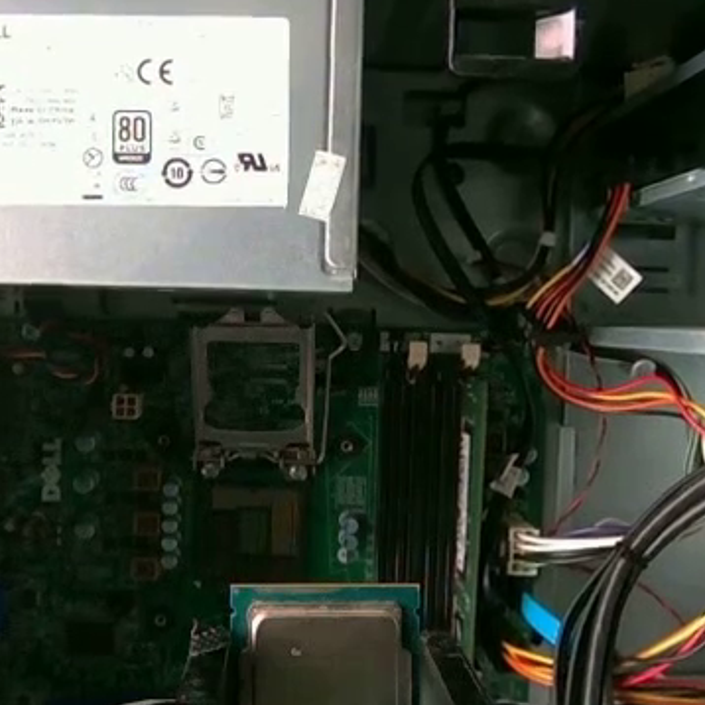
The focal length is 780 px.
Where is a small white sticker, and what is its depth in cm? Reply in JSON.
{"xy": [329, 164], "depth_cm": 17.7}
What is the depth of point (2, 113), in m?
0.176
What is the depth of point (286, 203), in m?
0.177
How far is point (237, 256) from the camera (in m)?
0.178
